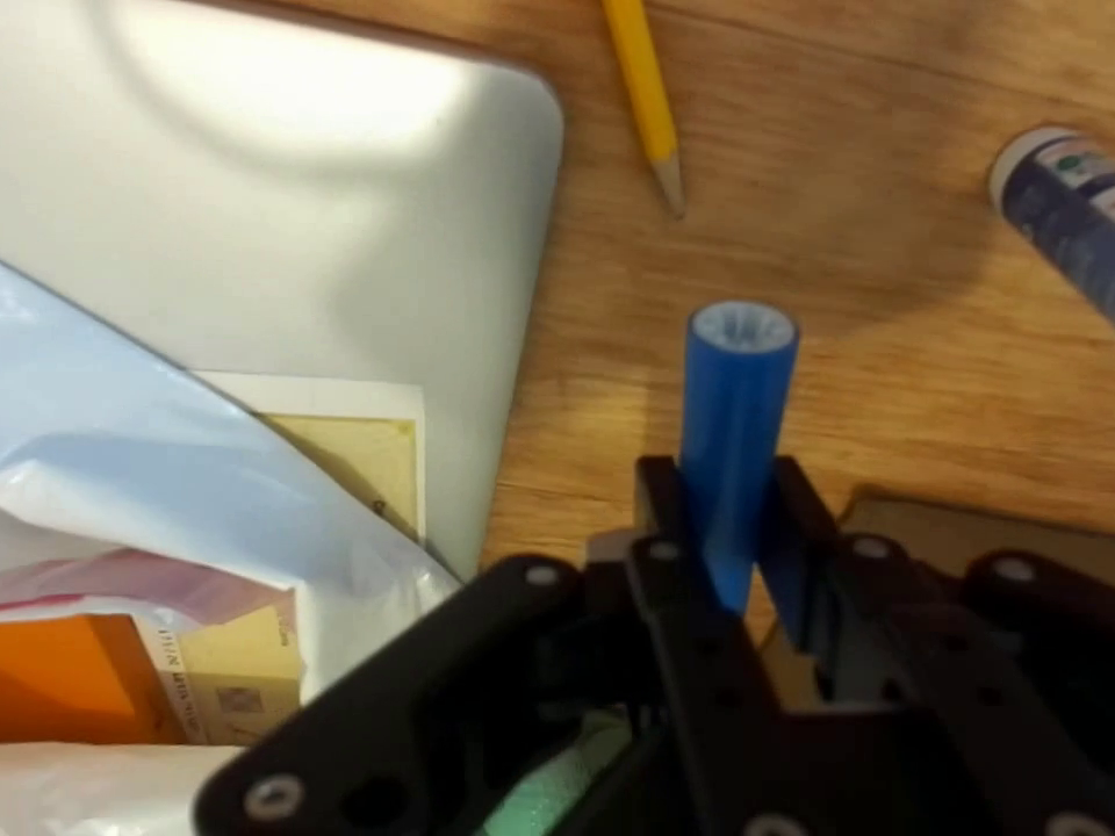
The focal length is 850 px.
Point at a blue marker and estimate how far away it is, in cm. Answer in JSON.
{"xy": [740, 332], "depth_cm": 14.0}
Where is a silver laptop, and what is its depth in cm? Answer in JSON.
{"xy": [256, 172], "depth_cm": 18.4}
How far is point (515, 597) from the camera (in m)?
0.115
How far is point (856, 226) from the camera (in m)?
0.210
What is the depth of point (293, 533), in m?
0.200
